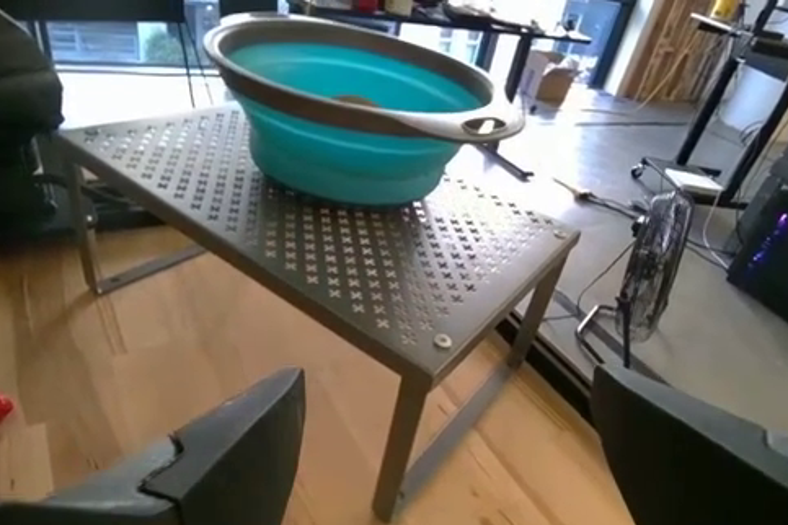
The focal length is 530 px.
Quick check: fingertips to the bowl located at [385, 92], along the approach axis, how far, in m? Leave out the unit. 0.374
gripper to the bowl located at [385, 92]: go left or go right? left
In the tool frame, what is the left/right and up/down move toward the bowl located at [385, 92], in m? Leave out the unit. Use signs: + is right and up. (-0.030, 0.058)
